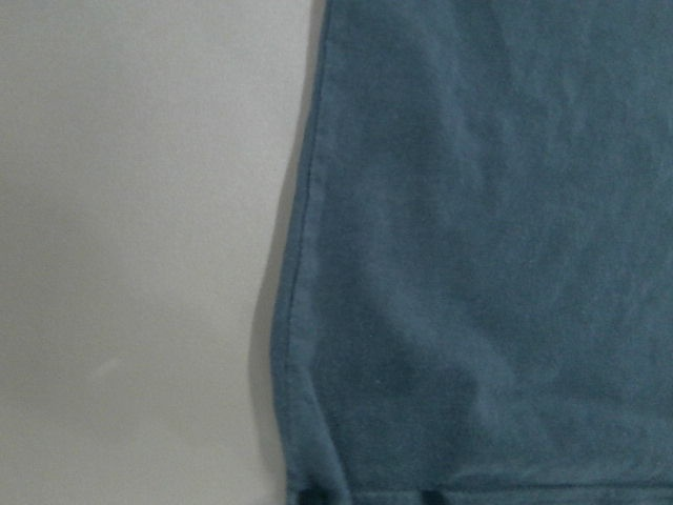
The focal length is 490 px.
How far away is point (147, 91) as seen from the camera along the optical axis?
0.468 feet

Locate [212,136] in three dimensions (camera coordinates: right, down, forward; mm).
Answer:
(-37, -36, 148)

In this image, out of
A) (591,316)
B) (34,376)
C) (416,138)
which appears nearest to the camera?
(34,376)

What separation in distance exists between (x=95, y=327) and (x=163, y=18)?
0.092 m

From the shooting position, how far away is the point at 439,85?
0.164 meters

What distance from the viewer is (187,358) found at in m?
0.149

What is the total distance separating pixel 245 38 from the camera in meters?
0.149

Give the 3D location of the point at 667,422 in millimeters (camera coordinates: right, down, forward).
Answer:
(132, 67, 195)

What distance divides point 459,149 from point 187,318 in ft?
0.344

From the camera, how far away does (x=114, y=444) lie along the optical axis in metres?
0.144

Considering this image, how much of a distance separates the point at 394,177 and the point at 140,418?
4.28 inches

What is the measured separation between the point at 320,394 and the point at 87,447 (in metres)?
0.070

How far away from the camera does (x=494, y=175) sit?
0.172 meters

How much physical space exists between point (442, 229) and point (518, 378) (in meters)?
0.061

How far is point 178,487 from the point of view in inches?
5.88

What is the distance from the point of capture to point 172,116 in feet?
0.475

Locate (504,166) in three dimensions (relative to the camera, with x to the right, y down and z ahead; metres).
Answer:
(0.059, -0.031, 0.172)

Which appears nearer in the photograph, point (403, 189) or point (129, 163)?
point (129, 163)

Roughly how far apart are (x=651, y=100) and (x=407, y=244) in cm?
11.5

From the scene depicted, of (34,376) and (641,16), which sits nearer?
(34,376)

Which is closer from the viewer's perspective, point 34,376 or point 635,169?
point 34,376

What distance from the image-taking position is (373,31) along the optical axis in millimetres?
158

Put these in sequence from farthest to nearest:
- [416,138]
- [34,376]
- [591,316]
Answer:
1. [591,316]
2. [416,138]
3. [34,376]
